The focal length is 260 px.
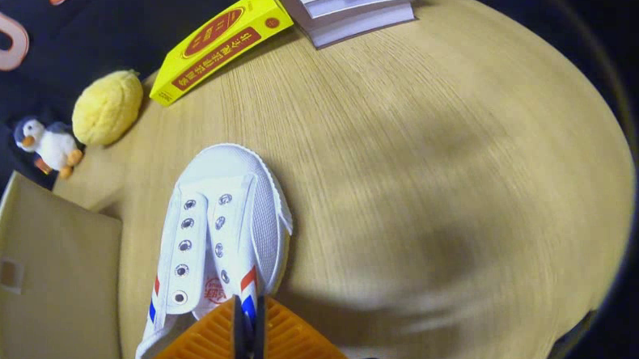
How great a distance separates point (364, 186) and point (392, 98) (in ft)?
0.32

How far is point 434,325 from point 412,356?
0.03 metres

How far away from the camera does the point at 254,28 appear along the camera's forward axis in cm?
29.3

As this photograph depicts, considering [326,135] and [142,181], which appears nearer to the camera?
[326,135]

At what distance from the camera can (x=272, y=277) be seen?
0.14 metres

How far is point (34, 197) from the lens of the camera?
0.501ft

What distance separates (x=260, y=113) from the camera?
0.895ft

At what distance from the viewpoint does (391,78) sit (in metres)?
0.23

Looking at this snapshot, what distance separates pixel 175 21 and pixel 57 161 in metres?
0.51

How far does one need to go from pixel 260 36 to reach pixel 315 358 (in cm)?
38.1

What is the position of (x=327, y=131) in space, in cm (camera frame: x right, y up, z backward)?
(0.8, 4.8, -22.8)

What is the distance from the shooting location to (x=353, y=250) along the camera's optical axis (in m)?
0.17

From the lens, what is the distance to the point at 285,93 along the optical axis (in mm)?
276

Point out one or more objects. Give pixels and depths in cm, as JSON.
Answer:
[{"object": "small plush duck", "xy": [51, 145], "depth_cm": 39.0}, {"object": "white shoe", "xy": [221, 230], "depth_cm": 15.1}, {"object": "beige panel", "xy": [54, 279], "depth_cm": 14.3}, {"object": "round yellow plush ball", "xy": [107, 107], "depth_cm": 33.8}, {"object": "bench", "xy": [436, 198], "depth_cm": 16.7}, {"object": "yellow carton", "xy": [217, 44], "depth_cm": 30.3}]

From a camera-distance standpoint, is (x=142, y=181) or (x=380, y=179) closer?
(x=380, y=179)

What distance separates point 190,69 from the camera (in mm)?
327

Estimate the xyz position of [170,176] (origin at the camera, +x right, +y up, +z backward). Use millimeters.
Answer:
(-175, 6, -279)

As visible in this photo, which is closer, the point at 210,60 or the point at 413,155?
the point at 413,155
